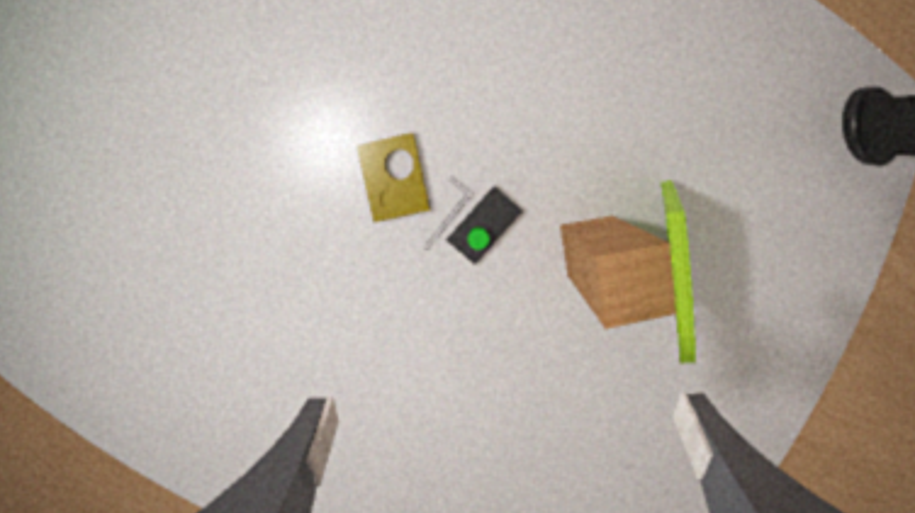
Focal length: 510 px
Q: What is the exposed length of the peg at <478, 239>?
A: About 15 millimeters.
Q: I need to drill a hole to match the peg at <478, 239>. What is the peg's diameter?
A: About 18 millimeters.
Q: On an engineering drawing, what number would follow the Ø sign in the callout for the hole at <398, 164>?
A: About 27 millimeters.
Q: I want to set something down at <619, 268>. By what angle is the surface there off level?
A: About 1°.
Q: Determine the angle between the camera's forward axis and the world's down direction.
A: About 12°.
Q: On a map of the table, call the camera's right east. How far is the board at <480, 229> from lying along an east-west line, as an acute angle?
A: About 49°.
